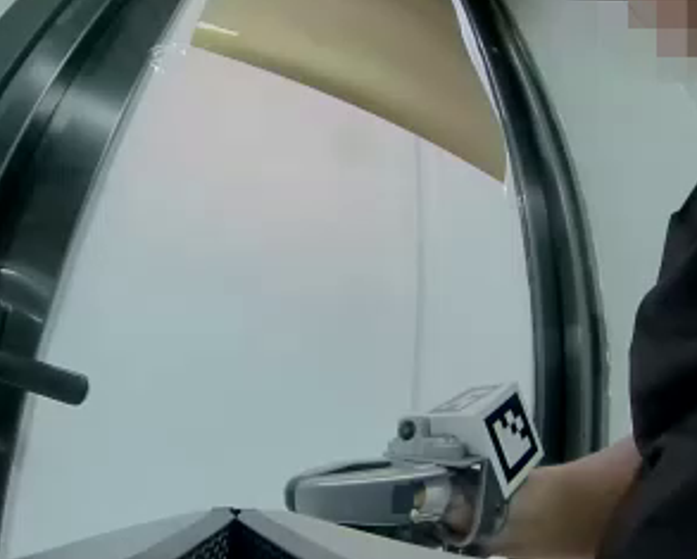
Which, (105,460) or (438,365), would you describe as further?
(438,365)

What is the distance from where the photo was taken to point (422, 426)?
0.918 ft

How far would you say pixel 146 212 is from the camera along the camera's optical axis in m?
0.333

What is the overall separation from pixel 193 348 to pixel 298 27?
52.8 cm

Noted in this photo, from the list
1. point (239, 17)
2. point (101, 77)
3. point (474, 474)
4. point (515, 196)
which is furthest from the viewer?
point (515, 196)

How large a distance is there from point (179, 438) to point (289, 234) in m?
0.259

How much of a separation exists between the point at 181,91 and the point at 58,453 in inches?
17.33

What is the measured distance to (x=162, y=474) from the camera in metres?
0.262

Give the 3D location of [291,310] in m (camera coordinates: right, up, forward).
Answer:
(-0.061, -0.033, 0.394)

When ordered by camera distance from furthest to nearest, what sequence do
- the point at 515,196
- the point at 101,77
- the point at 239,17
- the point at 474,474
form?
the point at 515,196 → the point at 239,17 → the point at 101,77 → the point at 474,474

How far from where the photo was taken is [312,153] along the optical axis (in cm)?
48.8

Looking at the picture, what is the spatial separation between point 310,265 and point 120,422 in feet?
0.888

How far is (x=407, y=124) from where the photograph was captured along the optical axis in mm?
620

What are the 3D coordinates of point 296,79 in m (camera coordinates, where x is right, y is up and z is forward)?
(-0.062, 0.295, 0.512)

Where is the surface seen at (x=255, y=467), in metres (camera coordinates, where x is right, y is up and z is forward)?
(-0.084, -0.186, 0.315)

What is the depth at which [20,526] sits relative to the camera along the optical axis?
170 millimetres

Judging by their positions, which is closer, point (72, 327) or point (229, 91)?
point (72, 327)

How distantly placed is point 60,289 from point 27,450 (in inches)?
6.06

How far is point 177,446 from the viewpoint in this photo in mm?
278

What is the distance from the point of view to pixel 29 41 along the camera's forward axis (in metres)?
0.263

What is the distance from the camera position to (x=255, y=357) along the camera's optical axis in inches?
13.85

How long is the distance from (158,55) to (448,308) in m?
0.526

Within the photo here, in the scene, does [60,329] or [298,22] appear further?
[298,22]
